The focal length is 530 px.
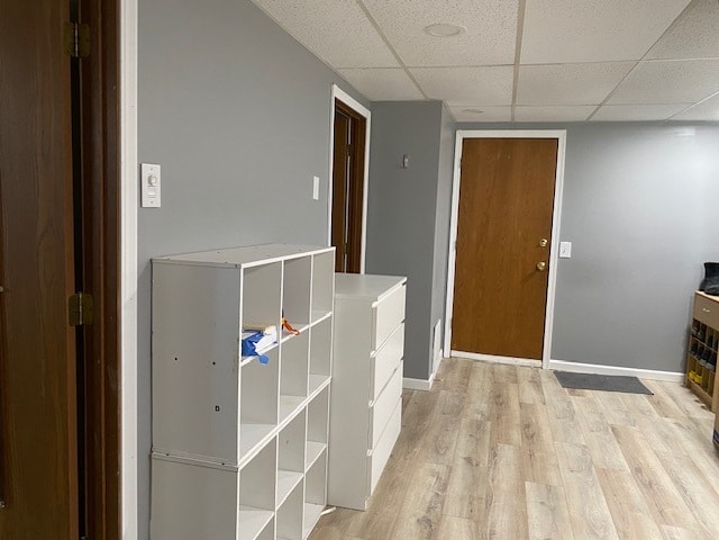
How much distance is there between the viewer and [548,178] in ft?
15.2

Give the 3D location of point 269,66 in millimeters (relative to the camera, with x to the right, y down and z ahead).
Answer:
(-387, -868, 2283)

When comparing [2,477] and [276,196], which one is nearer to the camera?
[2,477]

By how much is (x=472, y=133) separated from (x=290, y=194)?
2.64 metres

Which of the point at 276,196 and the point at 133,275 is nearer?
the point at 133,275

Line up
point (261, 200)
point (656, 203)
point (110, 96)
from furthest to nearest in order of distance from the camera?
point (656, 203) → point (261, 200) → point (110, 96)

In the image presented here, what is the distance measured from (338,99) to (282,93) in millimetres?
871

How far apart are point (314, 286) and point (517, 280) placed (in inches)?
116

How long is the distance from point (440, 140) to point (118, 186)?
9.47 feet

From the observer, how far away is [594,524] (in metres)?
2.38

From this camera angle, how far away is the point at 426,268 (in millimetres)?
4051

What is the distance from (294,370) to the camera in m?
2.10

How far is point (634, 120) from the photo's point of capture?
14.2ft

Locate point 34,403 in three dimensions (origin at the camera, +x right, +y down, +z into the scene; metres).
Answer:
(-0.91, 0.37, 1.49)

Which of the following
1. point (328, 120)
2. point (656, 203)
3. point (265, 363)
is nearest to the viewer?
point (265, 363)

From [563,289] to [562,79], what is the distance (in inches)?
83.2

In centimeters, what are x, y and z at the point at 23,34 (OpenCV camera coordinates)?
(-89, -62, 141)

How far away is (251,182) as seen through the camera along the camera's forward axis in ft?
7.13

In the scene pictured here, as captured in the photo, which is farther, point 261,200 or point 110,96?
point 261,200

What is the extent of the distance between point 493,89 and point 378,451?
7.67 ft

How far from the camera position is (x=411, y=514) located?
243 centimetres

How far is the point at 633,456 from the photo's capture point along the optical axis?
3074 millimetres

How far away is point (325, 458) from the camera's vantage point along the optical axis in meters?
2.43
